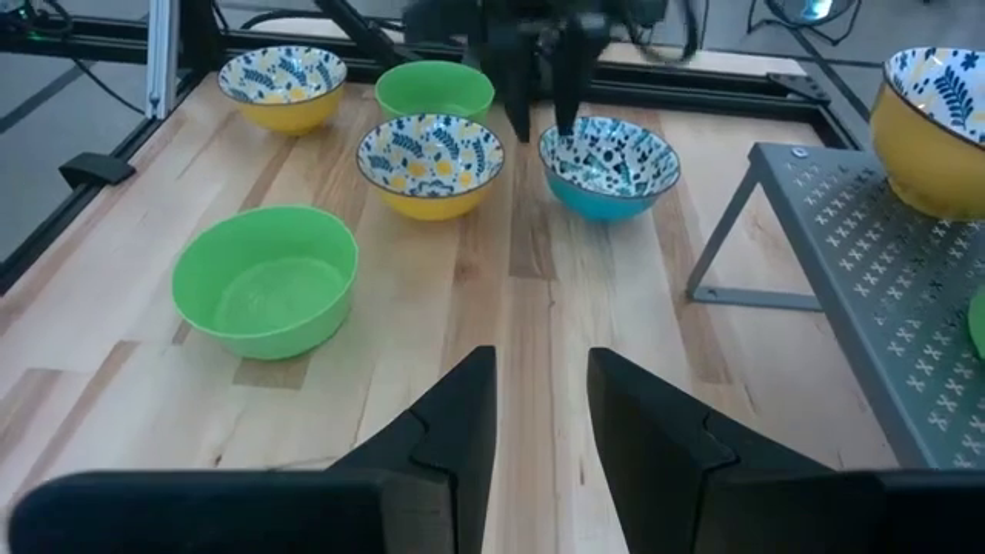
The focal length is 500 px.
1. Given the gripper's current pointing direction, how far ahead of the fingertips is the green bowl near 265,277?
260 millimetres or so.
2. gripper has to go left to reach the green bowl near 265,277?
yes
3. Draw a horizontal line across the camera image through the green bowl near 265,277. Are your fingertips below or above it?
The fingertips appear below the green bowl near 265,277 in the camera image.
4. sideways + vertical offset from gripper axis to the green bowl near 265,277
It's 186 millimetres to the left and 74 millimetres down.
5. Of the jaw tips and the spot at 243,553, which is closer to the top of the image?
The jaw tips are nearer the top of the image than the spot at 243,553.
